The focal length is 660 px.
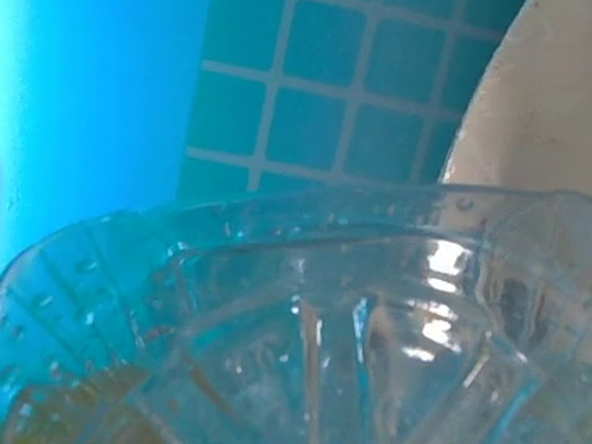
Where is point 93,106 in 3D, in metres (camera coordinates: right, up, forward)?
(-0.084, 0.048, 0.274)

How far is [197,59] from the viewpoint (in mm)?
270

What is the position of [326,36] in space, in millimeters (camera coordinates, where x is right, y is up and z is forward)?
(13, 78, 268)

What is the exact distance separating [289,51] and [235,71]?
2.4cm

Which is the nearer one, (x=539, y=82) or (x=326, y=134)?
(x=539, y=82)

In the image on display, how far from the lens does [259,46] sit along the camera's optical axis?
26.9cm

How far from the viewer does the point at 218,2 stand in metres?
0.26

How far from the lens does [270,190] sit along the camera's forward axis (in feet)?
0.95

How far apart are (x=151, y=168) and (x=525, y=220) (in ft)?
0.51

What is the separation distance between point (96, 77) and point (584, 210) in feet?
0.66

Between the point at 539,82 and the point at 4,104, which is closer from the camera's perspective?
the point at 539,82

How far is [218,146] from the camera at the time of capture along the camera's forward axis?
0.927 feet

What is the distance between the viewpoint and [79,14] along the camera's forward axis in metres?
0.26

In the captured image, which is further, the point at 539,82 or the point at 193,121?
the point at 193,121

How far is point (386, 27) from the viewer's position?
268 mm

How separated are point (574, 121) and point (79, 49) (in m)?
0.19

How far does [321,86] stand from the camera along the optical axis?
275mm
